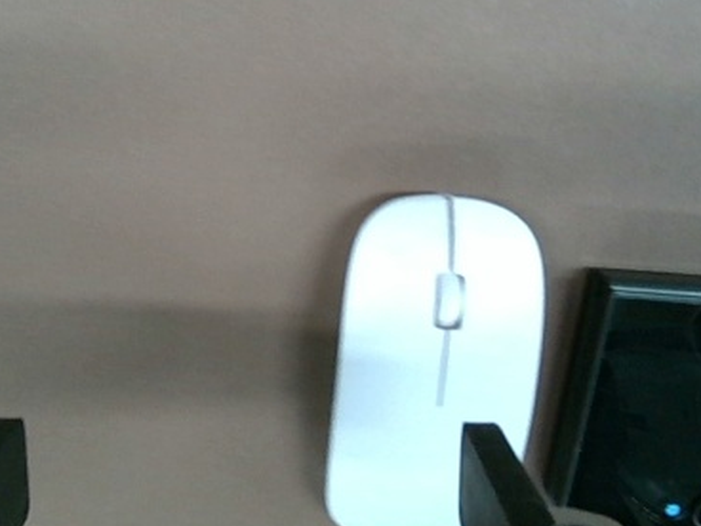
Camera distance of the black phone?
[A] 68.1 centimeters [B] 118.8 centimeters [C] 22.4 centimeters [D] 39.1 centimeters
[C] 22.4 centimeters
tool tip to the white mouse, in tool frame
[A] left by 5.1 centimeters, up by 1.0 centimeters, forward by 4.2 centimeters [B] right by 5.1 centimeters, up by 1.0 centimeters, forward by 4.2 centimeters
[B] right by 5.1 centimeters, up by 1.0 centimeters, forward by 4.2 centimeters
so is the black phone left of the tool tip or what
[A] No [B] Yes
[A] No
